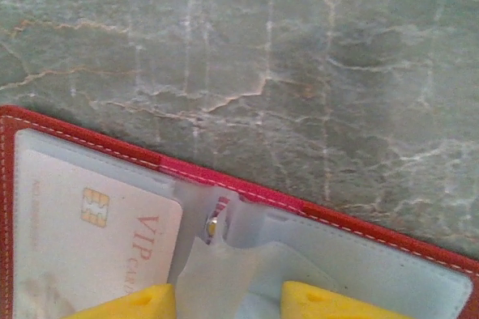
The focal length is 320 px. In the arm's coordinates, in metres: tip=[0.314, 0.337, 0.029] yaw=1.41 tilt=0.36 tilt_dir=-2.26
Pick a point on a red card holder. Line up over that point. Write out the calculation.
Red card holder: pixel (12, 119)
Where the gripper would land: (231, 286)
Offset right in the picture ≈ -0.079 m
Offset up in the picture ≈ 0.049 m
Picture right, in the arm's axes = (cos(yaw), sin(yaw)) = (cos(1.41), sin(1.41)) = (0.160, 0.987)
Picture up, in the arm's axes = (-sin(yaw), cos(yaw)) = (-0.987, 0.160)
Move = offset right * picture right + offset up * picture up = -0.079 * (0.160, 0.987) + 0.049 * (-0.987, 0.160) = (-0.061, -0.070) m
Goal = tip + move = (0.314, 0.337) + (-0.061, -0.070) = (0.253, 0.267) m
Distance to move = sqrt((-0.061)^2 + (-0.070)^2) = 0.093 m
Lined up to begin with (within 0.02 m)? 0.093 >= 0.02, so no
